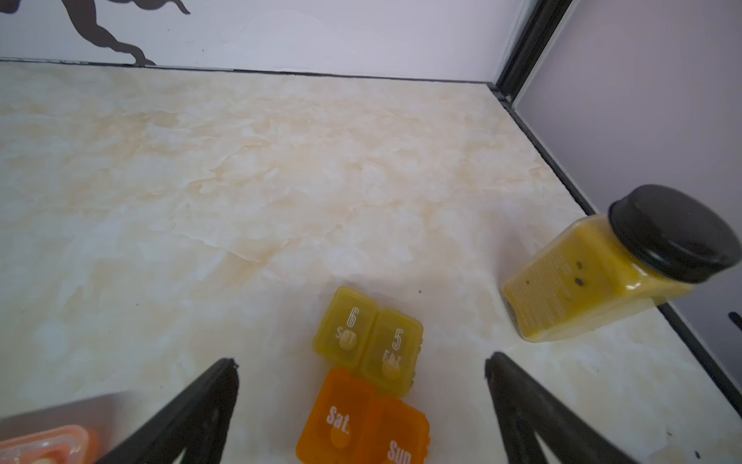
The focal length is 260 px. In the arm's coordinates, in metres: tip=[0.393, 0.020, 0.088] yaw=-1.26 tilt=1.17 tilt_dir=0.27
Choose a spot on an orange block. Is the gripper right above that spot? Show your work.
Orange block: at (361, 425)
Spot straight below the gripper: (355, 403)
Offset right in the picture: about 0.003 m
Offset up in the picture: about -0.009 m
Picture right, in the arm's axes = (cos(yaw), sin(yaw)) = (cos(-1.26), sin(-1.26)) = (0.306, -0.952)
Picture up, in the arm's axes = (-sin(yaw), cos(yaw)) = (0.952, 0.306)
Move = offset right * picture right + offset up * picture up = 0.003 * (0.306, -0.952) + (-0.009) * (0.952, 0.306) = (-0.008, -0.006) m
Goal = tip + move = (0.393, 0.020) + (-0.008, -0.006) = (0.385, 0.014) m
Length of the move = sqrt((-0.008)^2 + (-0.006)^2) = 0.010 m
Lined up (within 0.02 m)? 0.010 < 0.02, so yes
